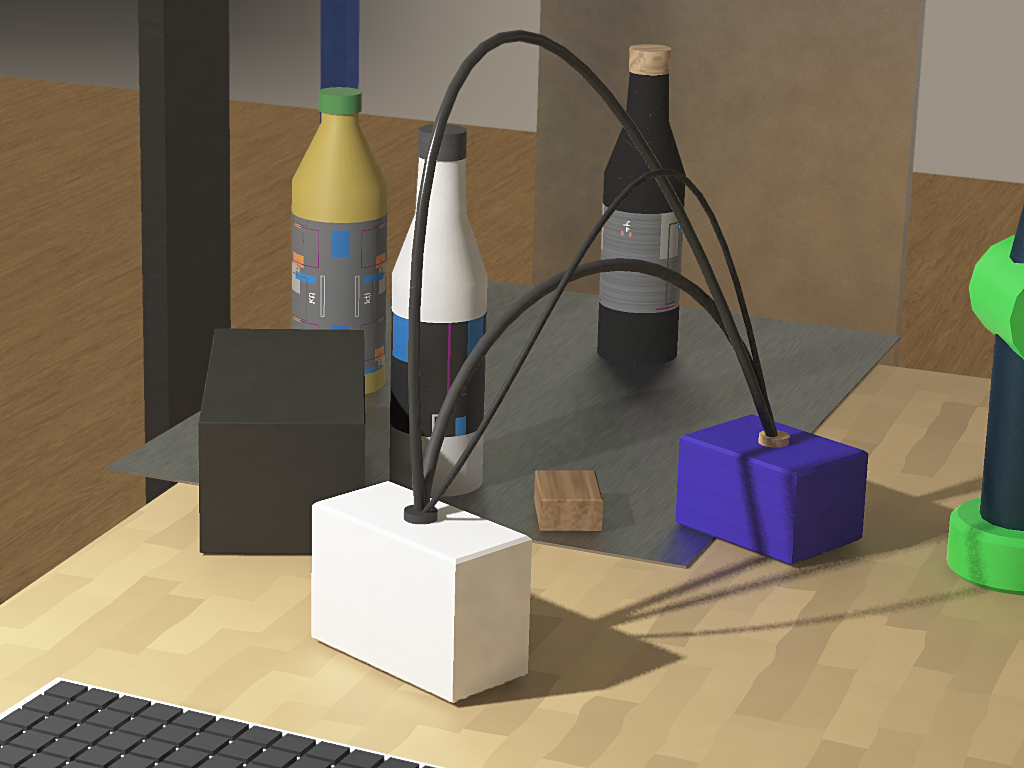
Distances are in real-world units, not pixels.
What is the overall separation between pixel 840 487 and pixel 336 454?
30.4cm

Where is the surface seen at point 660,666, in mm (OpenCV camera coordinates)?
(81, 154, 1439)

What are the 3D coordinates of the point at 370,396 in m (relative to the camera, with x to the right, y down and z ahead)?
(-0.100, 0.009, 1.867)

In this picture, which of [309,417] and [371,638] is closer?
[371,638]

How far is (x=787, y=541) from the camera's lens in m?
1.58

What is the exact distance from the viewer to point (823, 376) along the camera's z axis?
1.94m

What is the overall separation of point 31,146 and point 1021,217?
495.2 cm

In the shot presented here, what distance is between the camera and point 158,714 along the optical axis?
1.32 m

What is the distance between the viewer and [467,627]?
1.37 m

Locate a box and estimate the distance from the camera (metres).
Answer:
(278, 435), 1.553 metres

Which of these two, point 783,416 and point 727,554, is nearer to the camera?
point 727,554

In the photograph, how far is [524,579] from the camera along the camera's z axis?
1.40m

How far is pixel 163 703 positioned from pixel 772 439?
0.44 m

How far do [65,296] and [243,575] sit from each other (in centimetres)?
357.6

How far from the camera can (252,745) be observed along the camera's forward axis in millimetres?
1293

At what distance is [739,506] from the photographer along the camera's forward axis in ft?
5.25

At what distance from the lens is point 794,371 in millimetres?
1951

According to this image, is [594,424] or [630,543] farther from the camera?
[594,424]
